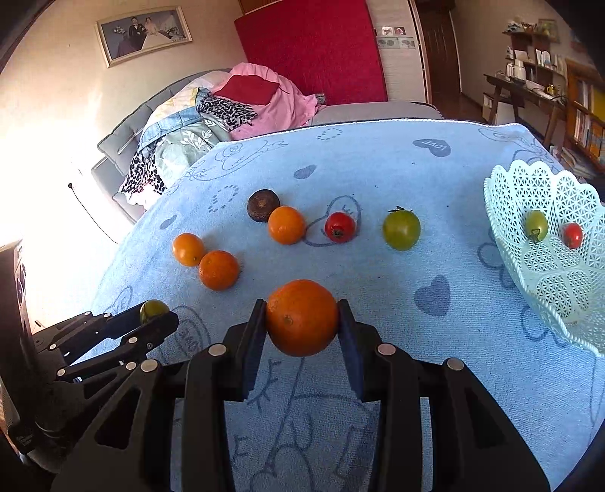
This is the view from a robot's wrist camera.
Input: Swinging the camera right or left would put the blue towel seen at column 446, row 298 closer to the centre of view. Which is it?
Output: Right.
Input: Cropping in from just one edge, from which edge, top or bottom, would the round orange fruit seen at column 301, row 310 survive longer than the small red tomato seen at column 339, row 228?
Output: Top.
